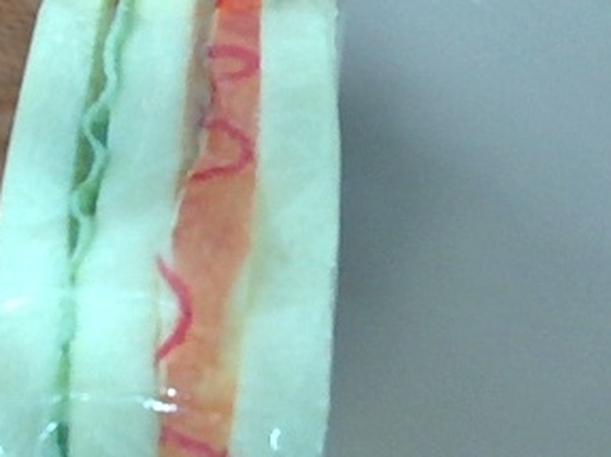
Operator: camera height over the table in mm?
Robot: 328 mm
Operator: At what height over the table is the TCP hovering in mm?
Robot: 187 mm
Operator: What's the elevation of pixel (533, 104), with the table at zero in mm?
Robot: 0 mm
